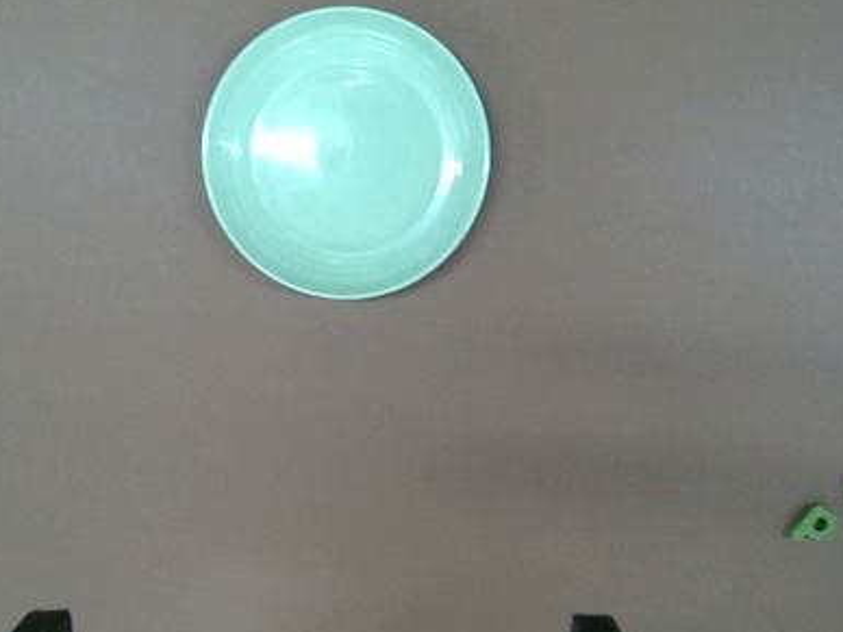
The estimated depth of the green plate from the camera is 60 centimeters.
For the green plate, the width is 20 centimeters.
